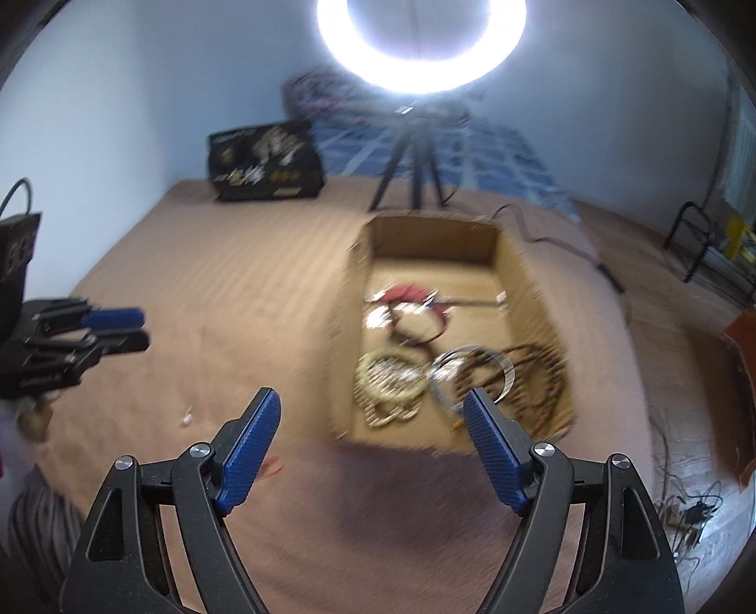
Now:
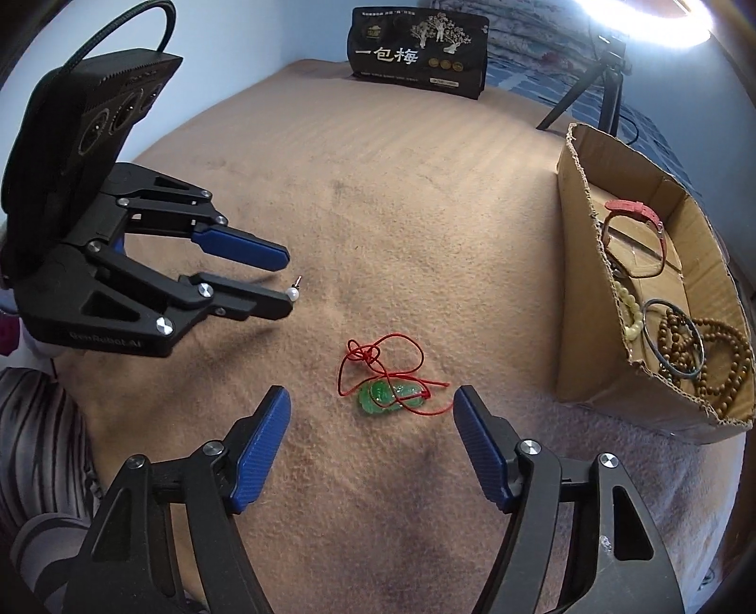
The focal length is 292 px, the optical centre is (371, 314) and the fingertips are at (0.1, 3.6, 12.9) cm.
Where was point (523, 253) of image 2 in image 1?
[320, 357]
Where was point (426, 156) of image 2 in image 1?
[262, 288]
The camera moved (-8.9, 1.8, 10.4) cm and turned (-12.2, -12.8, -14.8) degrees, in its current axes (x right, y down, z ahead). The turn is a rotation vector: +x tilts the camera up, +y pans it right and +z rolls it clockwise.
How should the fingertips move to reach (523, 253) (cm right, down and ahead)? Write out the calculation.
Match in image 1: (320, 357)
Lens distortion: too large to triangulate
Depth by eye ≈ 17.7 cm
Right of the camera ≈ 10.4 cm
Down from the camera ≈ -4.1 cm
From the fingertips = (right, down, depth) - fingertips = (10.4, -4.1, 17.7) - (0.1, 3.6, 12.9) = (10.3, -7.7, 4.8) cm
Between the fingers? no
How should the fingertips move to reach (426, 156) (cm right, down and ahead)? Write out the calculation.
Match in image 1: (262, 288)
Lens distortion: too large to triangulate
Depth by eye ≈ 24.3 cm
Right of the camera ≈ 5.2 cm
Down from the camera ≈ -14.9 cm
From the fingertips = (right, down, depth) - fingertips = (5.2, -14.9, 24.3) - (0.1, 3.6, 12.9) = (5.1, -18.5, 11.4) cm
Between the fingers? no
